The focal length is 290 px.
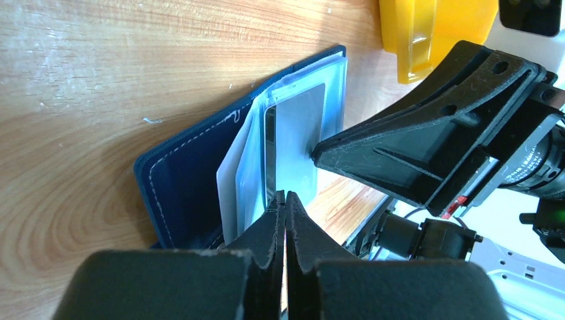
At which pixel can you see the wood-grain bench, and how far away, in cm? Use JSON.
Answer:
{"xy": [100, 80], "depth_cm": 8.1}

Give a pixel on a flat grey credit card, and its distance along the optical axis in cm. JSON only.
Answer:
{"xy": [300, 140], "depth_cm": 17.4}

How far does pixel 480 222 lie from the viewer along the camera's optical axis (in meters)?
0.67

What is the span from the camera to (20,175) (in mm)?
73

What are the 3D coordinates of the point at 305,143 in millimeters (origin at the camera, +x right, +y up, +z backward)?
(11, 12, -180)

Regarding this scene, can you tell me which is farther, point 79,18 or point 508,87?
point 508,87

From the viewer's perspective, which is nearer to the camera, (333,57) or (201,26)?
(201,26)

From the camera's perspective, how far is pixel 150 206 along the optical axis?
10.2 centimetres

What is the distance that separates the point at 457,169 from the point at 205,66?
15.7 centimetres

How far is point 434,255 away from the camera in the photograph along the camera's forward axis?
16.79 inches

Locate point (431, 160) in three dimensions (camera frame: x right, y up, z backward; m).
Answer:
(0.093, 0.002, -0.186)

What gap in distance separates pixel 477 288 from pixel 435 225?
1.580 ft

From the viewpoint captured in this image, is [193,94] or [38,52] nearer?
[38,52]

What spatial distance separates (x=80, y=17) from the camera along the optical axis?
0.240ft

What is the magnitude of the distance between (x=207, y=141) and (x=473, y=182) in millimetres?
155

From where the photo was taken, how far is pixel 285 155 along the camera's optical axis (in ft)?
0.54

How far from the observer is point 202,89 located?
11.2 centimetres

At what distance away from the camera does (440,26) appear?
0.26 metres

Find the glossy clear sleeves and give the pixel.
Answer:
(256, 173)

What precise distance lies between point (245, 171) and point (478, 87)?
0.14m
